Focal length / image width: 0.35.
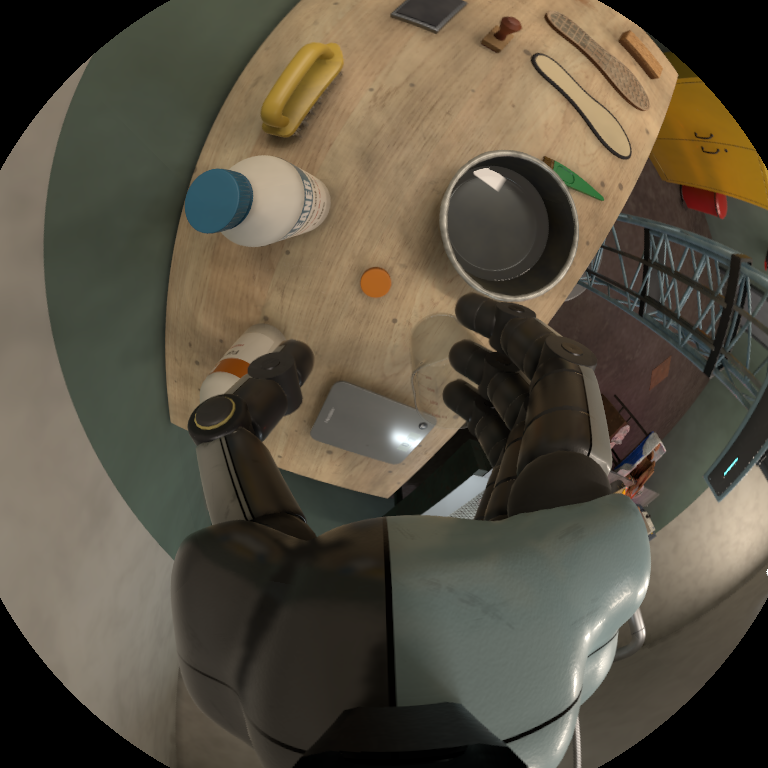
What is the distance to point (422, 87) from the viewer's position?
18.9cm

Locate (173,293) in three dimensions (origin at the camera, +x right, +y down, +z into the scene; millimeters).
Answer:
(-374, -161, 347)

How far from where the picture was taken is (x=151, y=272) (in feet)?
0.91

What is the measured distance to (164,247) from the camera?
279 millimetres

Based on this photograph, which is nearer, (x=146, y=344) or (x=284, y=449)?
(x=146, y=344)

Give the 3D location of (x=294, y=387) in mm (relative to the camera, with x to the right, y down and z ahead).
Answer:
(-46, 2, 131)

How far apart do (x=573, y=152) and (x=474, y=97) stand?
0.18 metres

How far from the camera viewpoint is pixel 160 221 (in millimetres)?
236

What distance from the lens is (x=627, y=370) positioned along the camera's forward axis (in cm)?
158.6

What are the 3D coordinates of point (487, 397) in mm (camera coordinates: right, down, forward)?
(57, 7, 139)

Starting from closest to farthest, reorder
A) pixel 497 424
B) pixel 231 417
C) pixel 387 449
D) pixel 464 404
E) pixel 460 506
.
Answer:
pixel 231 417, pixel 497 424, pixel 464 404, pixel 387 449, pixel 460 506

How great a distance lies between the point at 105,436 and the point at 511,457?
547 mm

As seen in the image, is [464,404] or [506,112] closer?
[464,404]

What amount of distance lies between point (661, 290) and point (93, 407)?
4.253ft

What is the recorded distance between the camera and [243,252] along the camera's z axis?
0.33 m

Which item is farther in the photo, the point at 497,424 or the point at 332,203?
the point at 332,203

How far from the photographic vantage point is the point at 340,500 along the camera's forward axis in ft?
7.02

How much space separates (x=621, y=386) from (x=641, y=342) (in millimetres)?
450

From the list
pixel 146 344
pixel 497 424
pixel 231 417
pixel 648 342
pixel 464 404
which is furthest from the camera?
pixel 648 342

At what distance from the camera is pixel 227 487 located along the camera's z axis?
66 mm

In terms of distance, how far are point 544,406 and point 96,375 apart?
0.48m

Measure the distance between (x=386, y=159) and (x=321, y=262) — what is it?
17.5 cm

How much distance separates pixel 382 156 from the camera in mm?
259
